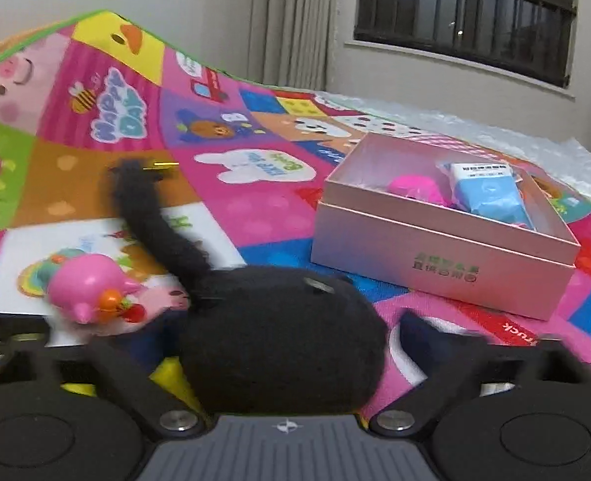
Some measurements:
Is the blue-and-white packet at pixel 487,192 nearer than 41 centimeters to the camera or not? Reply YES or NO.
YES.
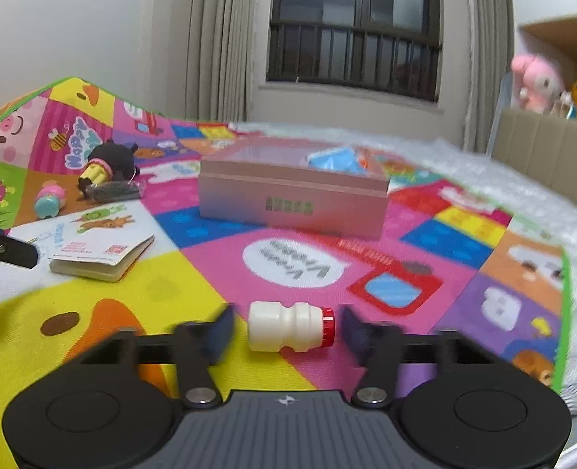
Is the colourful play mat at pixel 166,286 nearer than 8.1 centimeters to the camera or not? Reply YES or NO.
NO.
